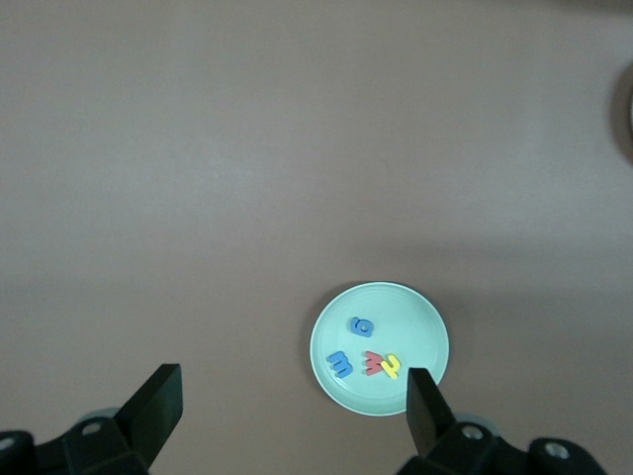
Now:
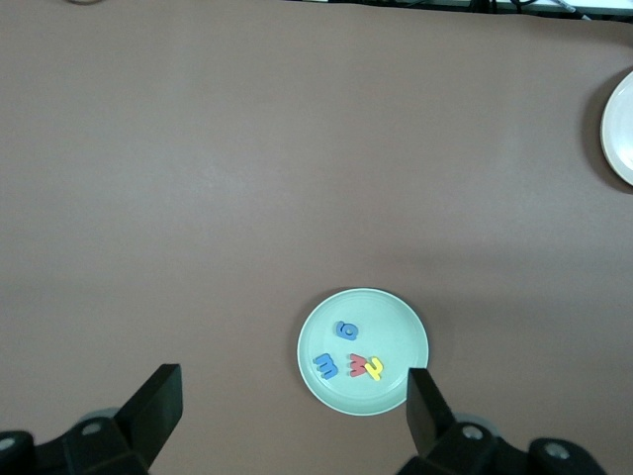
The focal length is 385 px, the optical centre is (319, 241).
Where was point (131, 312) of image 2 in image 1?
[133, 310]
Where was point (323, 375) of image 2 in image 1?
[338, 374]
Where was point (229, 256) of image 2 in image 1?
[237, 250]
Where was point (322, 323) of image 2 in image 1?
[336, 319]
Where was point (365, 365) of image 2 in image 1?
[381, 363]
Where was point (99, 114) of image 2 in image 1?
[95, 99]
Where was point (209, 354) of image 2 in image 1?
[216, 353]
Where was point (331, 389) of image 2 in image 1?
[346, 388]
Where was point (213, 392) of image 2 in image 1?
[221, 393]
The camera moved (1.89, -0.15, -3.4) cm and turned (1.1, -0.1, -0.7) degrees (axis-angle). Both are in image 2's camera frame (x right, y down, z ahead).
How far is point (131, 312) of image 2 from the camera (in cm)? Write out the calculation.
Match in image 1: (133, 310)
Lens distortion: small
Corrected for the turn = (133, 310) rotated by (-1.1, 0.1, 0.7) degrees = (132, 315)
Disparity in y = 315 - 312 = 3 px, too small to triangulate
Estimated depth ~ 60.6 cm
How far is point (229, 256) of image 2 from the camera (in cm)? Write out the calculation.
Match in image 1: (237, 250)
Lens distortion: small
Corrected for the turn = (237, 250) rotated by (-1.1, 0.1, 0.7) degrees = (238, 256)
Disparity in x = 238 - 229 = 9 px, too small to triangulate
Estimated depth ~ 60.0 cm
